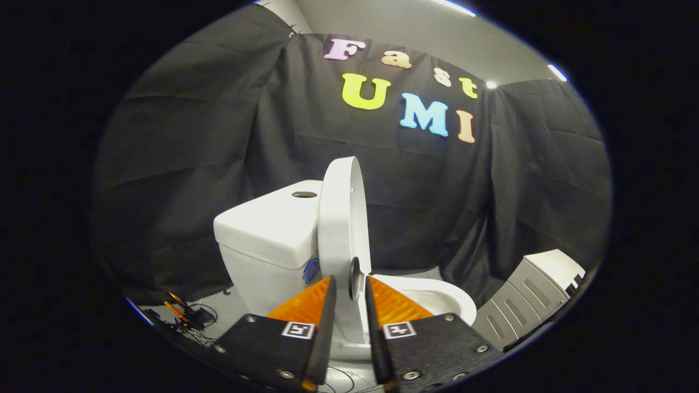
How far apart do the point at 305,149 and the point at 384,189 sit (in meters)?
0.52

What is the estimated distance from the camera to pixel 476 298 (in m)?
0.88

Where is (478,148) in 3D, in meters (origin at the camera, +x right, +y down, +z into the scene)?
(0.936, -0.477, 1.049)

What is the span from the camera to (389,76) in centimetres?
90.1

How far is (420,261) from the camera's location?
1176mm

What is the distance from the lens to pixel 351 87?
2.910 feet

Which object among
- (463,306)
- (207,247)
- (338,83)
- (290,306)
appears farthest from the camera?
(338,83)

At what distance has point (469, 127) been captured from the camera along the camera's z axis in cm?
101.4

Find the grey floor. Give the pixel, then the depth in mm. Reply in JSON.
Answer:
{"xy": [229, 311], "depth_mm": 563}

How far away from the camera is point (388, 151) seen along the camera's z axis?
0.98m

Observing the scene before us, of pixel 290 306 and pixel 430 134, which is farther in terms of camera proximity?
pixel 430 134

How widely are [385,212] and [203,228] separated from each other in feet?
3.38

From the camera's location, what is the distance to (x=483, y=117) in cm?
101.1

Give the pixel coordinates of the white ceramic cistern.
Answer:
(267,229)

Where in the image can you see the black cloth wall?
[180,164]

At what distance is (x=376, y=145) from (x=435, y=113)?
1.723 ft

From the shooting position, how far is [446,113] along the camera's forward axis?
98.1 centimetres

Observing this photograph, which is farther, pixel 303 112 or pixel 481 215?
pixel 481 215

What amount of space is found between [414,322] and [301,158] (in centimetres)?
99.4

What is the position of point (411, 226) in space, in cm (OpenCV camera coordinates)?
(36.7, 16.4, 109.5)
